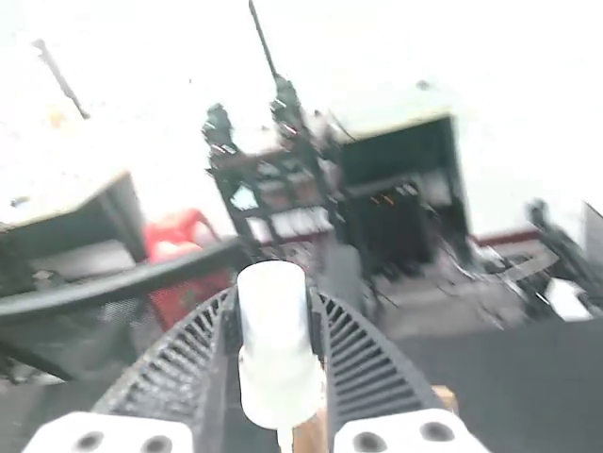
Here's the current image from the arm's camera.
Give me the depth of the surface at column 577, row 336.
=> The depth is 0.4 m.
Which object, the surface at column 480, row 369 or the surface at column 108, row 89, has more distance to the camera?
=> My answer is the surface at column 108, row 89.
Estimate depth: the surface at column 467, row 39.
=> 1.5 m, roughly.
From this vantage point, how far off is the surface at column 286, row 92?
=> The surface at column 286, row 92 sits about 1.3 m away.
